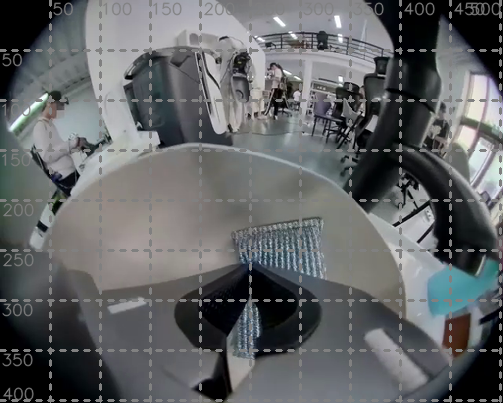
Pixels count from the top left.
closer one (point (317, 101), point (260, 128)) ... point (317, 101)
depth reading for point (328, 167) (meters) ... 1.18
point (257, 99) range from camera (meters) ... 2.49
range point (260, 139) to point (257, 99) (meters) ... 1.96
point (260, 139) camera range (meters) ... 1.67
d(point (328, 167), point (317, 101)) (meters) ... 1.41
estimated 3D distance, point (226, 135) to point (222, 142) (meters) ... 0.12
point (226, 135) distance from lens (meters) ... 1.18
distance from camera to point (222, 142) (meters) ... 1.13
